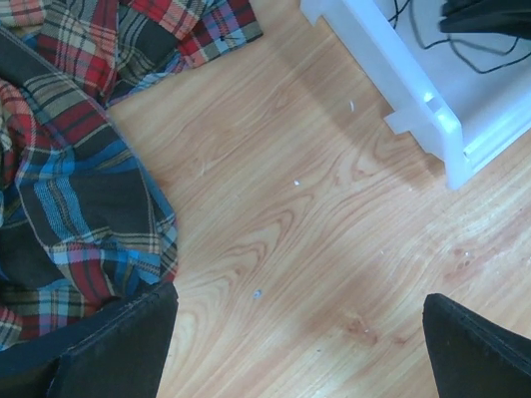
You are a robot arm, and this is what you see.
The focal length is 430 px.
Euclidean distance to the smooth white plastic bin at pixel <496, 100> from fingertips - 21.2 centimeters
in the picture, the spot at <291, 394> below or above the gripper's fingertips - below
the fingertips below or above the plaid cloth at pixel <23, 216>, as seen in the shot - below
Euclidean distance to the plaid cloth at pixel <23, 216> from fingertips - 21.2 centimeters
